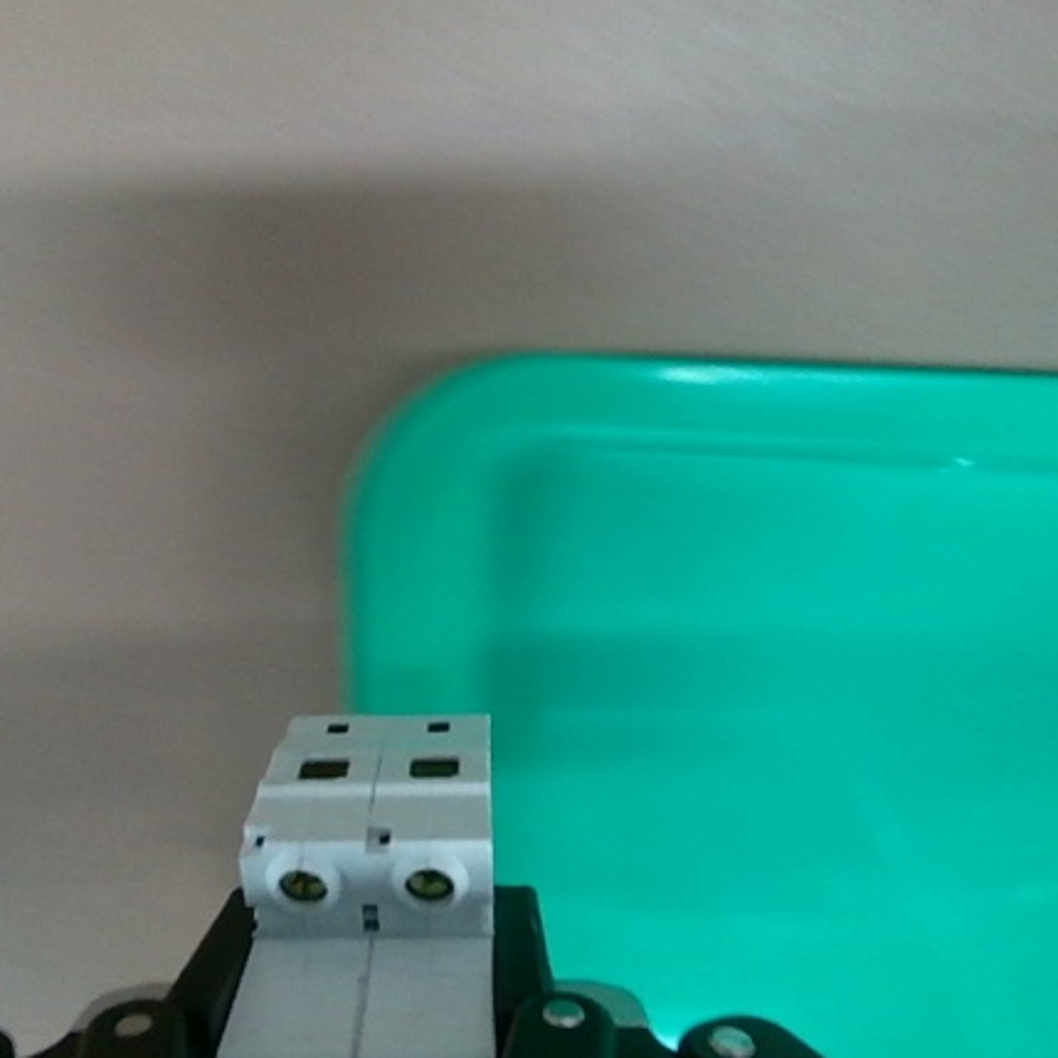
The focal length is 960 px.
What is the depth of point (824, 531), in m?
0.20
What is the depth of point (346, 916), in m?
0.14
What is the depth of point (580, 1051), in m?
0.11
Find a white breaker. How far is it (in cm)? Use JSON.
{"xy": [356, 1054], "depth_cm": 12.4}
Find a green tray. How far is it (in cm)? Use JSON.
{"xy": [844, 652], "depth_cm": 21.3}
